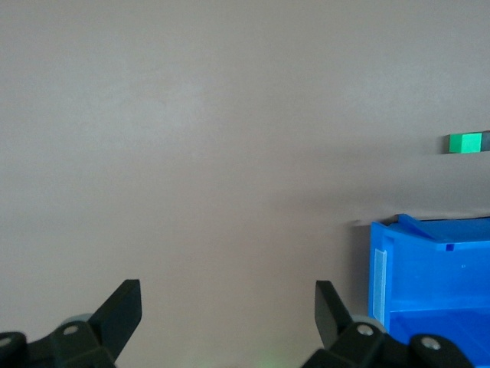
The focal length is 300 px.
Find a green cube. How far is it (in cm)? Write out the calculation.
Position in the image: (468, 142)
Edges: (465, 133), (465, 152)
Size in pixels = 152 - 133 = 19 px
Real size ≈ 3.5 cm
Distance from the camera = focal length × real size / size in pixels = 300 × 3.5 / 19 = 55.3 cm
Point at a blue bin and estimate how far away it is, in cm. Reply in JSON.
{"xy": [429, 270], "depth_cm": 62.1}
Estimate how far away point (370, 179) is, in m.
0.588
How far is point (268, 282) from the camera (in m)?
0.635
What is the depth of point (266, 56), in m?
0.548
